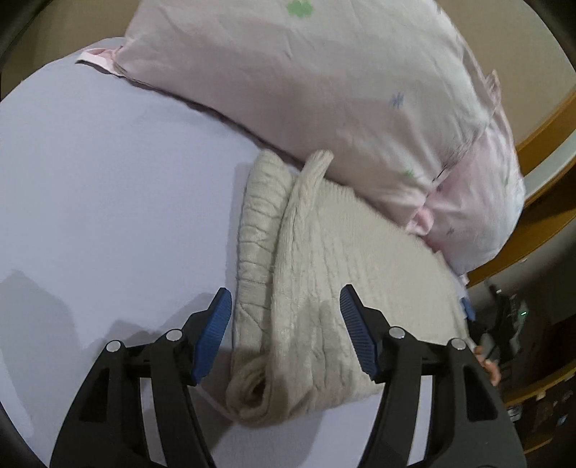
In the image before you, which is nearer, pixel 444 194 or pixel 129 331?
pixel 129 331

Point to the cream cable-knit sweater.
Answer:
(324, 281)

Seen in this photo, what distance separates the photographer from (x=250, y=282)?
14.2 cm

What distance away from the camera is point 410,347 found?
0.204 ft

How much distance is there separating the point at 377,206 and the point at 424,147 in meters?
0.116

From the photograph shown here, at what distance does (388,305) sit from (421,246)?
0.234 meters

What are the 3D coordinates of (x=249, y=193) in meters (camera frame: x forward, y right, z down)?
(0.178, -0.029, -0.033)

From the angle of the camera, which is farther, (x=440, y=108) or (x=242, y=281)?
(x=440, y=108)

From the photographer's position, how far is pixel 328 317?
0.502 feet

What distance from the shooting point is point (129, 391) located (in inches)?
1.81

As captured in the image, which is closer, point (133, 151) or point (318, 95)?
point (133, 151)

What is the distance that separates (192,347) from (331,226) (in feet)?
0.588

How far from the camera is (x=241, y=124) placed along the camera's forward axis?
217 mm

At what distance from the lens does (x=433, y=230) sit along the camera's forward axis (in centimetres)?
38.9

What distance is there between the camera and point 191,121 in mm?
182

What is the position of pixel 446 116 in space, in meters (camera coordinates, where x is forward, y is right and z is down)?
(0.203, 0.218, -0.157)

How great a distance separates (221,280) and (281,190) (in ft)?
0.310

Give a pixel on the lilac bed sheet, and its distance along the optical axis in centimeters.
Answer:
[108,198], 10.8 centimeters

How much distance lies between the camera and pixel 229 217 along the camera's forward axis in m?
0.161
